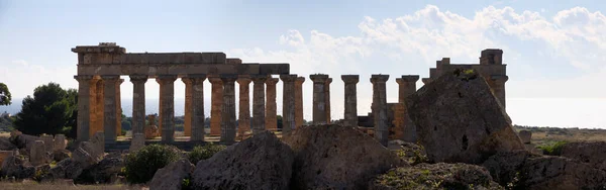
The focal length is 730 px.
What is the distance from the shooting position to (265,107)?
47219 millimetres

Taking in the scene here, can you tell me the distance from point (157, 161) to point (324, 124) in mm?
15534

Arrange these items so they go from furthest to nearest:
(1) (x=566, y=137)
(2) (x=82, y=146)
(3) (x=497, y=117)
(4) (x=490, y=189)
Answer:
(1) (x=566, y=137) → (2) (x=82, y=146) → (3) (x=497, y=117) → (4) (x=490, y=189)

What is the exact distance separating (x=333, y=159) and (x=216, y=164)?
1.99m

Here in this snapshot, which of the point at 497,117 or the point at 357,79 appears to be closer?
the point at 497,117

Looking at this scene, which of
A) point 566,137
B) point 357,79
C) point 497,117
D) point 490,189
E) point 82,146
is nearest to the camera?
point 490,189

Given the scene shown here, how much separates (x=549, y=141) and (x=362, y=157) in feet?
168

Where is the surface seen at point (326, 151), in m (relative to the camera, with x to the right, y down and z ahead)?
(0.41, 0.96, 12.54)

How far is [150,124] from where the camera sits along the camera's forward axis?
171 ft

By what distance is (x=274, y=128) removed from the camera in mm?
49000

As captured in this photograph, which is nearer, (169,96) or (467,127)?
(467,127)

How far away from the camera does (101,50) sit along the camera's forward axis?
43.6m

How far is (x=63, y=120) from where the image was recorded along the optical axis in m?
57.4

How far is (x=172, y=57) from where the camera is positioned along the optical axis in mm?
43406

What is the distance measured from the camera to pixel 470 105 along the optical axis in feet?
42.8

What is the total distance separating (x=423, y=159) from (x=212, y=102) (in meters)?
35.5

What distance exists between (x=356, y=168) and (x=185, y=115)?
3855 centimetres

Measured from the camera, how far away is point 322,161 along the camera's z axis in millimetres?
12445

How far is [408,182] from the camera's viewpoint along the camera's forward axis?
11195 mm

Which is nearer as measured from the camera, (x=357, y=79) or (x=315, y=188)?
(x=315, y=188)

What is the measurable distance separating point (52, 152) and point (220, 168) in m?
26.8

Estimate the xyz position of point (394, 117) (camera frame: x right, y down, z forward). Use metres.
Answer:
(5.99, 1.49, 48.12)

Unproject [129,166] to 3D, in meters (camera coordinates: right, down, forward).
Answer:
(-6.42, 2.64, 27.23)
